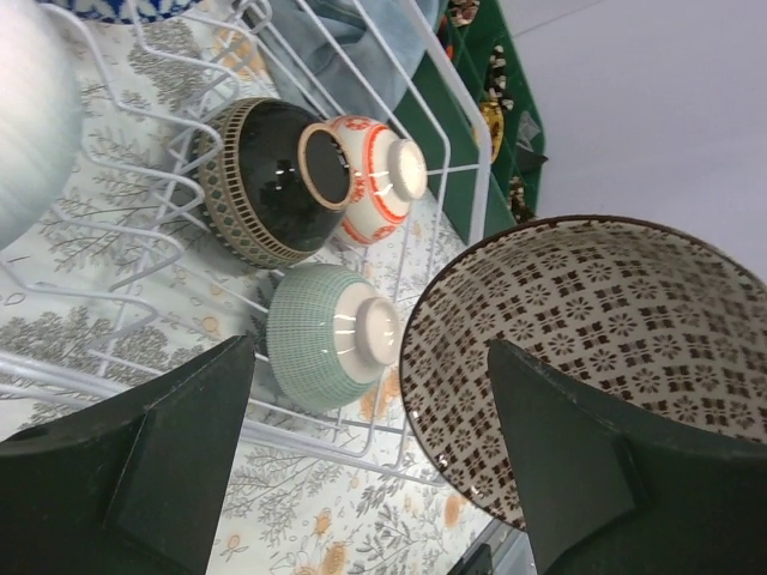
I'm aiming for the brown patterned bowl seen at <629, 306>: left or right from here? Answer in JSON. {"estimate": "right"}
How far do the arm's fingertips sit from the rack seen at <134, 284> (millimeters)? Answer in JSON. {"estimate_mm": 182}
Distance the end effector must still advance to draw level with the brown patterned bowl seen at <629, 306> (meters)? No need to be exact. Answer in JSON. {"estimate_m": 0.03}
